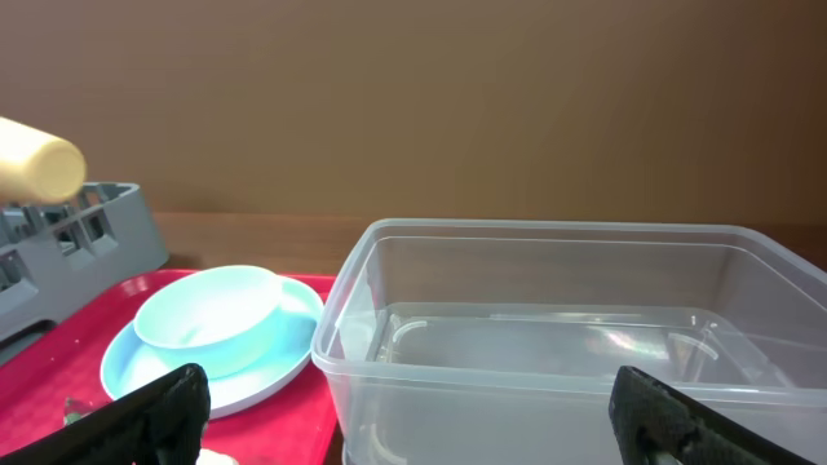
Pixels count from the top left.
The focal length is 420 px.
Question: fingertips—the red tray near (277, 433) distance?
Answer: 0.250 m

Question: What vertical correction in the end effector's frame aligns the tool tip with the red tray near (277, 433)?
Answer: down by 0.185 m

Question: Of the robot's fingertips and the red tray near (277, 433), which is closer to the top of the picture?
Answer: the robot's fingertips

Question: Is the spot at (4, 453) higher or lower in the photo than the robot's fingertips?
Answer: lower

